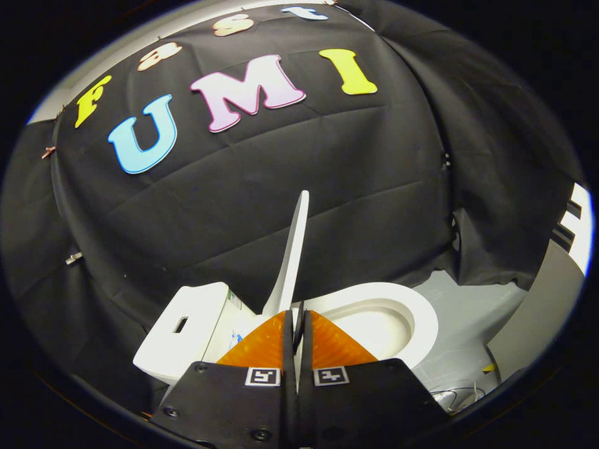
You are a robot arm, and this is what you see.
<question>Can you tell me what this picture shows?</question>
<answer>A fisheye view from a gripper with orange fingers facing a white toilet in front of a dark backdrop decorated with colorful letters.</answer>
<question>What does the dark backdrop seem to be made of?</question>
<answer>Black fabric</answer>
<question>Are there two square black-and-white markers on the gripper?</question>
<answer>Yes, there is one on each side of the gripper.</answer>
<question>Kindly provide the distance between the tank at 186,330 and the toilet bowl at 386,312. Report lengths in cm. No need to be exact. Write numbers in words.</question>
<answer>Fifty-three centimetres</answer>
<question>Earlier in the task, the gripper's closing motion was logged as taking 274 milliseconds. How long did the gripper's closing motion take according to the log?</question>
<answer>274 milliseconds</answer>
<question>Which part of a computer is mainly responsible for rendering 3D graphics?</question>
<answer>The graphics processor (GPU)</answer>
